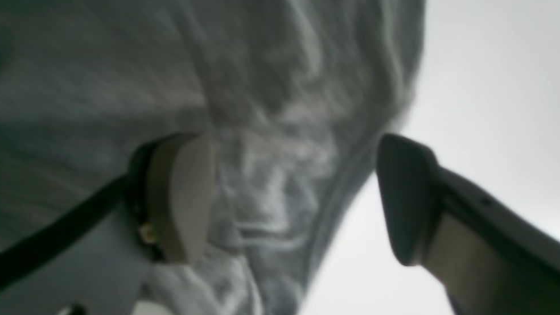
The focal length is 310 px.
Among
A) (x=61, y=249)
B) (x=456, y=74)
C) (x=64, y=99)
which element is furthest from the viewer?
(x=456, y=74)

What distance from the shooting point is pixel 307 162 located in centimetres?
19.1

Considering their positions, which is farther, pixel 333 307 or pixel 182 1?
pixel 333 307

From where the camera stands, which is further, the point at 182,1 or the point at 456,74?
the point at 456,74

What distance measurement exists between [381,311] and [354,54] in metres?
0.205

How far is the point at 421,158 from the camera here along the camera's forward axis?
8.7cm

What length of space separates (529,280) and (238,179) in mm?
149

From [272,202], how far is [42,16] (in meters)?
0.144

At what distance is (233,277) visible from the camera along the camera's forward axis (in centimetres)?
19.7

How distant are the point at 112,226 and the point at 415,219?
0.078 meters

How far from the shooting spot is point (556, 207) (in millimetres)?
278

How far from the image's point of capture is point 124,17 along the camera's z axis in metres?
0.153

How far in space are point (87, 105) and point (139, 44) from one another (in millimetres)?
39

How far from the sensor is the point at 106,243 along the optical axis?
0.235 ft

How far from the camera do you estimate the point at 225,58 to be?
0.166m

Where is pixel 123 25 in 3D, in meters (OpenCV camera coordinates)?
(-0.074, -0.062, 0.153)

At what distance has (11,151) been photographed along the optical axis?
0.153 metres

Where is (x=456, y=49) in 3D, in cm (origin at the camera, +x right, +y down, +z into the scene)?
(12.7, -7.7, 22.2)

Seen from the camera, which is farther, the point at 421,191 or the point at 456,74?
the point at 456,74

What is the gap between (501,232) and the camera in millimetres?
62

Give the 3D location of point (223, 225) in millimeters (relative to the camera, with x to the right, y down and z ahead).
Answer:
(-34, 41, 188)

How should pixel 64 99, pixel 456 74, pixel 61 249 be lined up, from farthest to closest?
pixel 456 74, pixel 64 99, pixel 61 249
